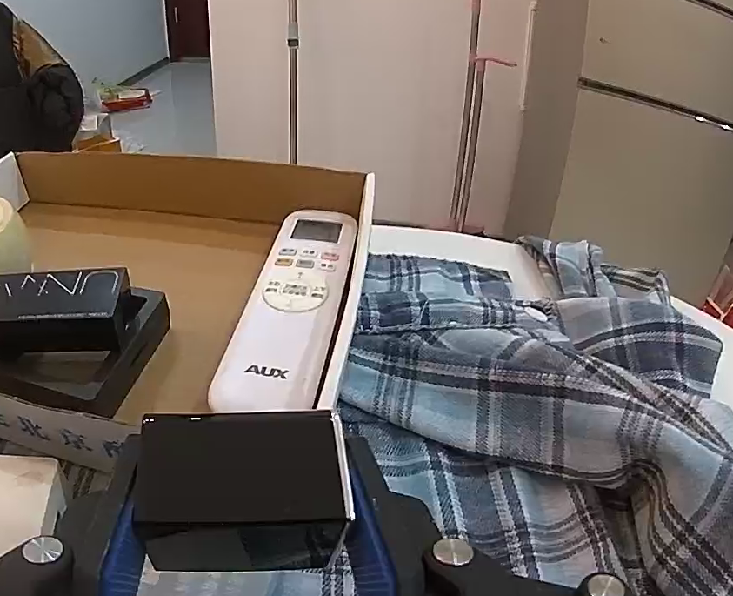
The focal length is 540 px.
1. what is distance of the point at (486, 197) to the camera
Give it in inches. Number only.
64.4
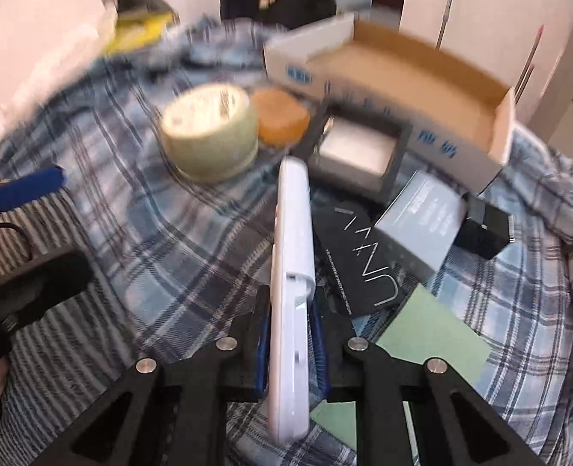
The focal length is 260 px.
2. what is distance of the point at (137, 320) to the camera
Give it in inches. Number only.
4.9
